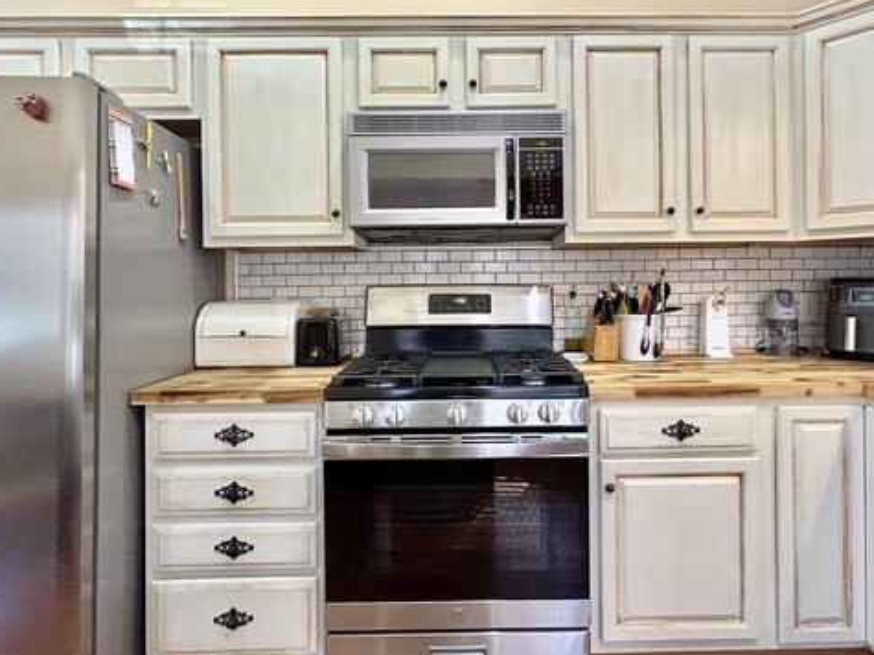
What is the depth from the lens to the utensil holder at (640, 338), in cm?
218.9
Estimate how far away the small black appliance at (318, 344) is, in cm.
210.4
